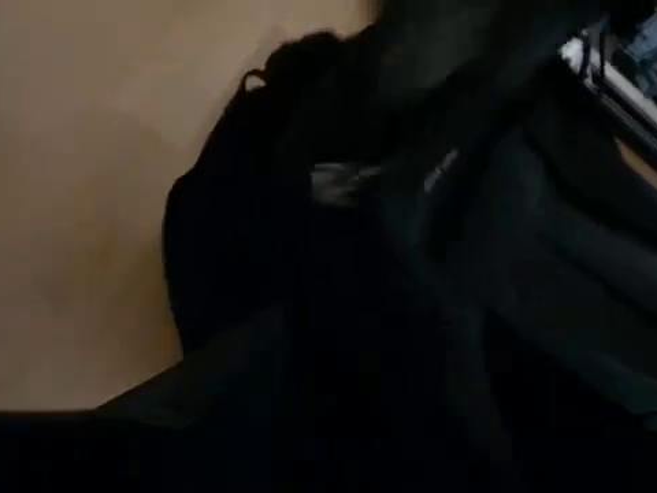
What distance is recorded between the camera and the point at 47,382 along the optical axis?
0.543 feet

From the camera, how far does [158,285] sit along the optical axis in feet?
0.655

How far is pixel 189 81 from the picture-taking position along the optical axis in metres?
0.256

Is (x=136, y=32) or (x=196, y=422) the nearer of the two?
(x=196, y=422)

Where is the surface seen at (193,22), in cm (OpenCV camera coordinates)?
(-8.3, -13.9, 27.7)

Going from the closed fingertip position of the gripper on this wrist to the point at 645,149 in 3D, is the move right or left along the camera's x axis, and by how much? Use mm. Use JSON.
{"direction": "right", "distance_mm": 377}

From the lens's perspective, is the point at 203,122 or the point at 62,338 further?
the point at 203,122

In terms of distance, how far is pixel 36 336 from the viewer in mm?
170

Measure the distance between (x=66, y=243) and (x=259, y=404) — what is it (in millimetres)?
147

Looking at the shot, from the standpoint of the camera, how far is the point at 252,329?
90mm

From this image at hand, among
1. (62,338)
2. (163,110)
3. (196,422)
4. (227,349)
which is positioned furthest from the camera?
(163,110)

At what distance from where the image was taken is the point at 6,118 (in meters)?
0.199

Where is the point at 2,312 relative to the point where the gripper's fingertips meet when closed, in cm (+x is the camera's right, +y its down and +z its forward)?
(-13.6, 0.6, 6.0)

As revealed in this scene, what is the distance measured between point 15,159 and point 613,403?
0.747 ft

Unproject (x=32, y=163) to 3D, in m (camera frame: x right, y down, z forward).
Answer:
(-0.129, -0.036, 0.196)

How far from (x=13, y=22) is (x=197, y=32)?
0.311 feet

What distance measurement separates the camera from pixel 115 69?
236mm

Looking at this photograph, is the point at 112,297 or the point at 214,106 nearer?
the point at 112,297

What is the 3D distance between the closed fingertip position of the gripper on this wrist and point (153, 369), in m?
0.119

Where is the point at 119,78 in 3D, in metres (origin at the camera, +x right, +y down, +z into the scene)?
(-0.109, -0.088, 0.235)

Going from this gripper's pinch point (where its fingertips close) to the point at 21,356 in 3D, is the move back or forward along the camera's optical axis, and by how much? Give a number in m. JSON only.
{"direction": "forward", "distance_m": 0.057}

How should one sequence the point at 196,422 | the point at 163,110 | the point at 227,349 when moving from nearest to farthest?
1. the point at 196,422
2. the point at 227,349
3. the point at 163,110

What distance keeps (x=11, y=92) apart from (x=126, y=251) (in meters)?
0.091

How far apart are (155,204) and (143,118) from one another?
2.00 inches

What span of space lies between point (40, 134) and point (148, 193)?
2.04 inches

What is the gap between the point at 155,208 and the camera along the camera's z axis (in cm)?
21.4

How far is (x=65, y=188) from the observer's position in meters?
0.198
